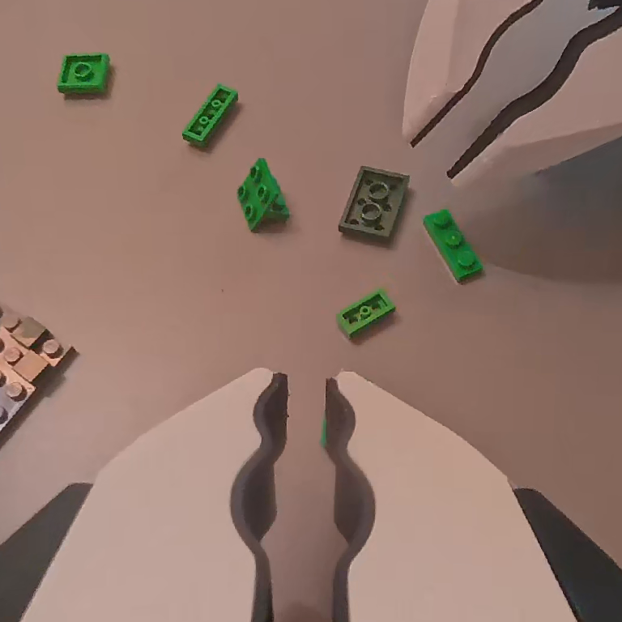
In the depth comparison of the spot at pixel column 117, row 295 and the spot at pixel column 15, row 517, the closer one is the spot at pixel column 15, row 517.
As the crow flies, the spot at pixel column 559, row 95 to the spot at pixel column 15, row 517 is 17.3 centimeters.
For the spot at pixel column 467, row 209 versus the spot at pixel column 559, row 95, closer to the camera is the spot at pixel column 559, row 95.
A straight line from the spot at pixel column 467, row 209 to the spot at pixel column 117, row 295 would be 11.2 centimeters long.
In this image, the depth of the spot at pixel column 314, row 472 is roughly 17.1 centimeters.
